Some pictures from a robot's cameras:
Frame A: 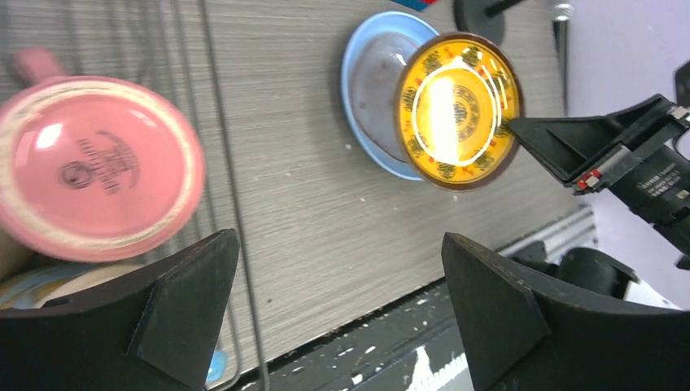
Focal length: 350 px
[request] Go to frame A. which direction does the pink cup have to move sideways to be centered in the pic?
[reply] right
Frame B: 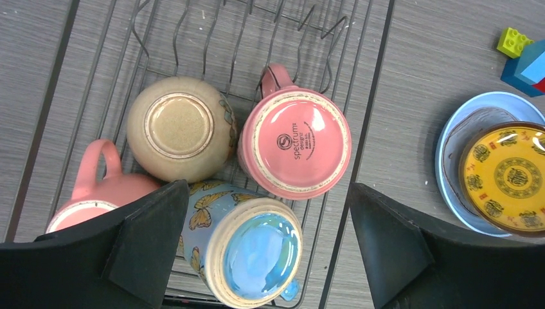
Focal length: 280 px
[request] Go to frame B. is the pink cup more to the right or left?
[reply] left
